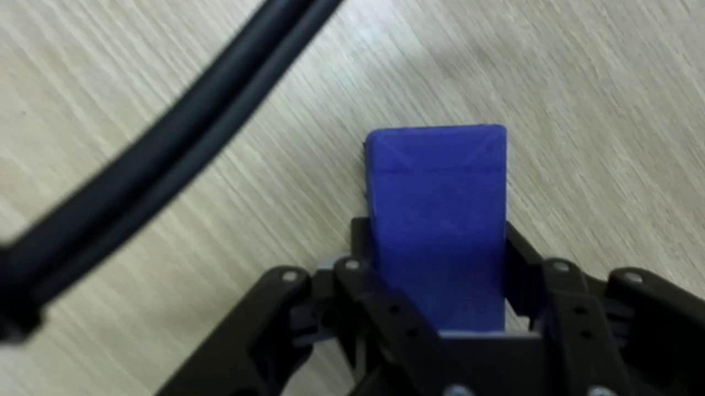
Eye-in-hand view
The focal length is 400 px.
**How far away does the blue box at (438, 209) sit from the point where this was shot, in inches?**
5.8 inches

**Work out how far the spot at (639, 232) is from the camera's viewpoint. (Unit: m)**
0.179 meters

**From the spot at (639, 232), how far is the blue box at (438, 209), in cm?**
10.1 centimeters

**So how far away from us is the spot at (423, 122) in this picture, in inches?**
6.7 inches

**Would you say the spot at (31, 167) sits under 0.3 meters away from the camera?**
yes

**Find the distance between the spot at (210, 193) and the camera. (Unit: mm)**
171 millimeters

